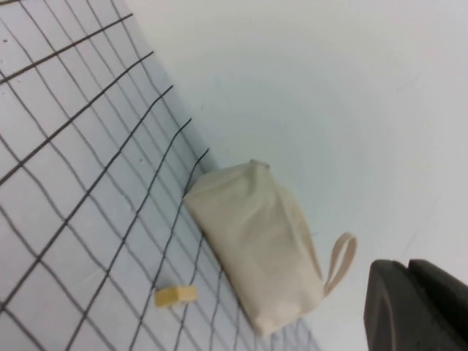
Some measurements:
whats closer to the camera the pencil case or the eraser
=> The eraser is closer.
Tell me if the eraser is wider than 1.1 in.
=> no
